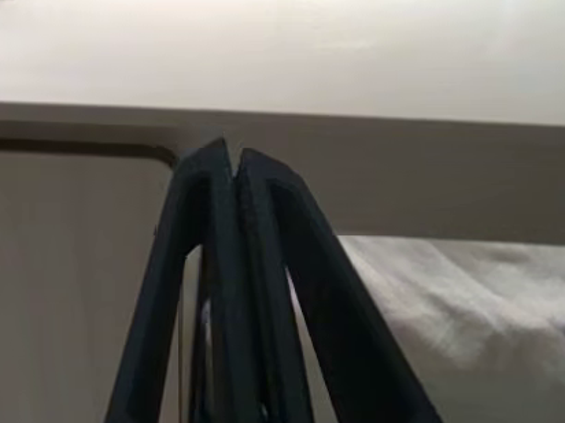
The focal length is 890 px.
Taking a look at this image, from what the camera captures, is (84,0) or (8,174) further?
(84,0)

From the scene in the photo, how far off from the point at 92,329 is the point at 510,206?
31.7 centimetres

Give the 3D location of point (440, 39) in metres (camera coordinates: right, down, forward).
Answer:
(0.107, -0.121, 0.642)

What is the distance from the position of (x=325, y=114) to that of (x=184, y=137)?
0.296ft

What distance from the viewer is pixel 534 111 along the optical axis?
1.897ft

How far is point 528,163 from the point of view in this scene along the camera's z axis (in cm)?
58.6

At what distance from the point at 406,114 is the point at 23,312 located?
32.3 centimetres

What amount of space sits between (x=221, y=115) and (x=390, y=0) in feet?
0.641

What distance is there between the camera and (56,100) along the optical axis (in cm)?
55.5

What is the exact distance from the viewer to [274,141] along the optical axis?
569 millimetres

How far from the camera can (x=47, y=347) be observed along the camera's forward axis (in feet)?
2.270

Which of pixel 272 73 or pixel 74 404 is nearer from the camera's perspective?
pixel 272 73

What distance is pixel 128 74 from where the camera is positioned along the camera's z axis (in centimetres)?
58.4

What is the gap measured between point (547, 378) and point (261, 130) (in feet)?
1.543

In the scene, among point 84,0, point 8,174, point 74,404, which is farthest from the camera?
point 74,404

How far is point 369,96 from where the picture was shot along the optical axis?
58.1cm

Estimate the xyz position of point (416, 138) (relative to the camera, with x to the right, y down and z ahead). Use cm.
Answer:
(8.0, -4.6, 57.4)

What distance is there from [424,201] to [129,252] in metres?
0.205

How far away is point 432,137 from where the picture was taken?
57.2 cm

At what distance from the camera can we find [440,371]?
89.0cm

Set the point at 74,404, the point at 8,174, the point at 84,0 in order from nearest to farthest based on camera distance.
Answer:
the point at 8,174, the point at 84,0, the point at 74,404

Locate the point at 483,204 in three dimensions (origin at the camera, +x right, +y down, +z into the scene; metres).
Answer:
(0.129, -0.005, 0.609)
